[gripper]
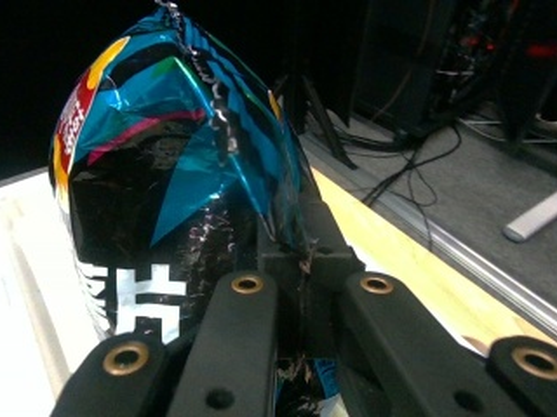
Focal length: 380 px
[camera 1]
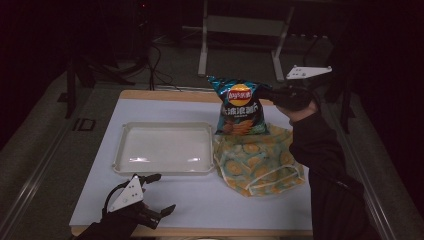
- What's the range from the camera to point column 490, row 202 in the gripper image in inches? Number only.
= 57.1
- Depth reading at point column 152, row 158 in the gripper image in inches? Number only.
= 3.7
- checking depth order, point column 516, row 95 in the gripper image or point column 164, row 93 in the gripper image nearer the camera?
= point column 164, row 93 in the gripper image
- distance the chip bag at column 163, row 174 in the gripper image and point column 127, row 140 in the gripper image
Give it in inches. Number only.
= 0.5
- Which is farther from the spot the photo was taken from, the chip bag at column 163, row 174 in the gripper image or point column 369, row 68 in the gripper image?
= point column 369, row 68 in the gripper image
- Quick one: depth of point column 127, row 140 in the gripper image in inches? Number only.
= 3.6
